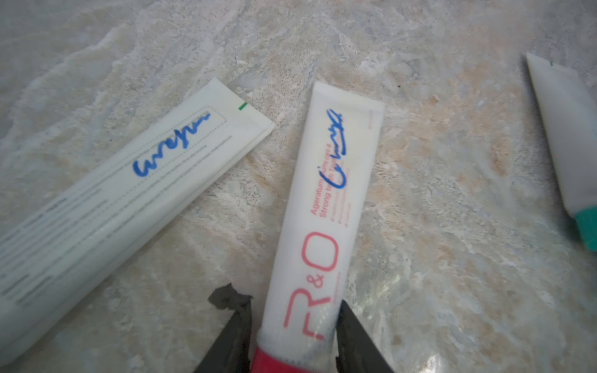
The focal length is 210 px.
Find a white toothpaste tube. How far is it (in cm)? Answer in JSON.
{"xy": [339, 144], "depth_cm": 11.0}
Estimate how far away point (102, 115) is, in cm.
11.5
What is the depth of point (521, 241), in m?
0.127
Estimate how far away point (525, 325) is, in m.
0.112
